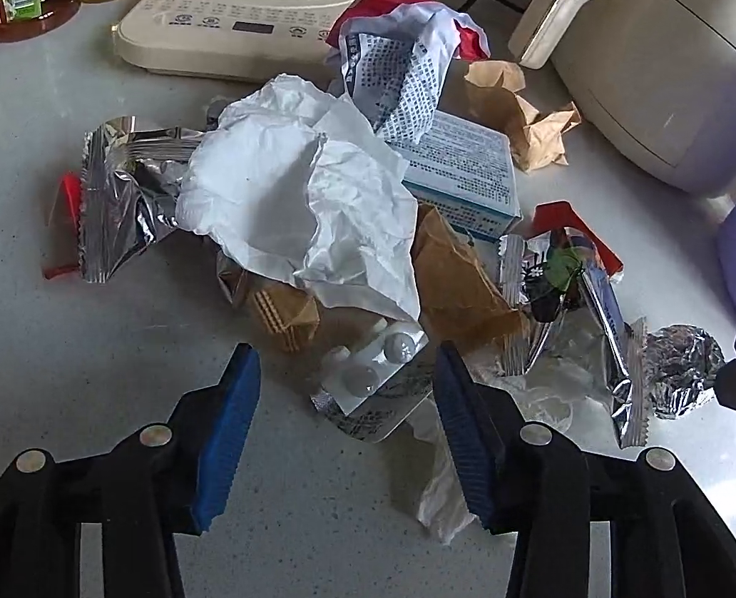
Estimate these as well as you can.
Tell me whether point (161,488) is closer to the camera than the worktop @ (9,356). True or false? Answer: true
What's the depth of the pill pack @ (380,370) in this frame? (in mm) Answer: 139 mm
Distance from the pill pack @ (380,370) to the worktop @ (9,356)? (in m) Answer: 0.136 m
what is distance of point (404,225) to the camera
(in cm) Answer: 14.5 cm
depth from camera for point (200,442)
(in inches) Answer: 3.0 in
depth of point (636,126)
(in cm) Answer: 26.5 cm
